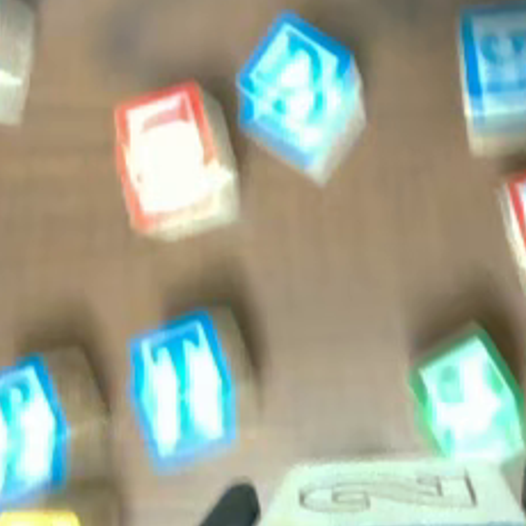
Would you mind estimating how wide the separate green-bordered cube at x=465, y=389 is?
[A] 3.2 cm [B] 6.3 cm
A
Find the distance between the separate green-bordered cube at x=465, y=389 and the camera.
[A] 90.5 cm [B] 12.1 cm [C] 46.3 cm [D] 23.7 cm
D
